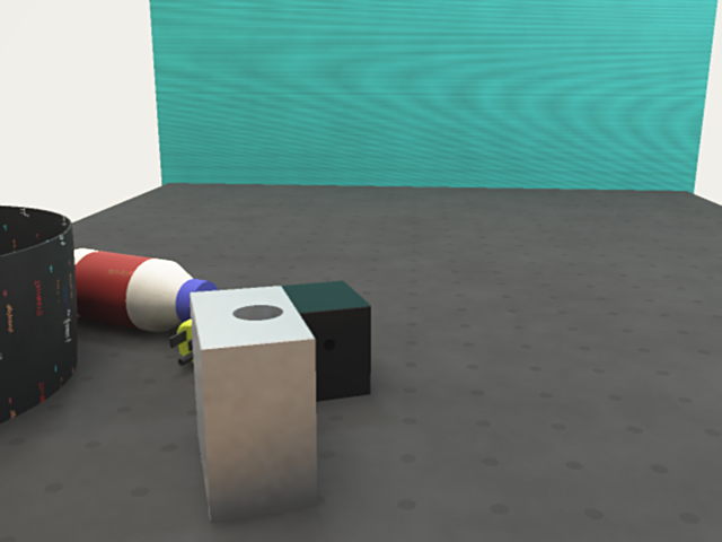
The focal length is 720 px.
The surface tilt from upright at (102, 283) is 25 degrees.
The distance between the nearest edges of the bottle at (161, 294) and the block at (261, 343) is 12.6 centimeters.
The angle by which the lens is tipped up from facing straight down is 75 degrees.
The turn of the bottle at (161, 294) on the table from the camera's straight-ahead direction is 64 degrees.
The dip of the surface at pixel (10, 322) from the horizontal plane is 87 degrees.
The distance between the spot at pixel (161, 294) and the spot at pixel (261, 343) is 22.0 centimeters.
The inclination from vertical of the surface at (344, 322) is 0 degrees.
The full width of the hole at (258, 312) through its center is 2.1 centimeters.
